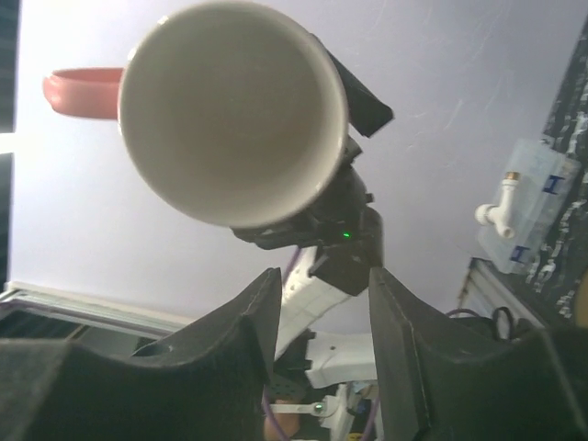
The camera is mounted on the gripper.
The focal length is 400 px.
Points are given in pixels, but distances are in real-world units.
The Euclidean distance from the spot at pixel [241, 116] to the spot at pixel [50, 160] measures 30.7 in.
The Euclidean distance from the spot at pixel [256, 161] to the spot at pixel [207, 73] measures 1.7 in.
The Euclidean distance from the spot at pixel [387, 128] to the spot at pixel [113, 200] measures 22.0 in.
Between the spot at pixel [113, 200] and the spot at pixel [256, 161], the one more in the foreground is the spot at pixel [256, 161].
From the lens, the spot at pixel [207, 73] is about 6.4 in away.
